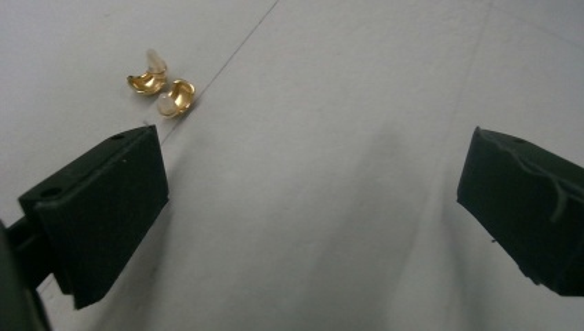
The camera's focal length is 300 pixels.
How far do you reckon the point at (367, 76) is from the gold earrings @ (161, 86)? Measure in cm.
8.4
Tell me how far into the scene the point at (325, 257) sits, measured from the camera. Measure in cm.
9.9
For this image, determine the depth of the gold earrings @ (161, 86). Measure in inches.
4.4
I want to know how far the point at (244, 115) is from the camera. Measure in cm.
11.5
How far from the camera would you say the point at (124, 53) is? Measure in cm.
11.9
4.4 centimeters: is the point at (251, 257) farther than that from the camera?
Yes
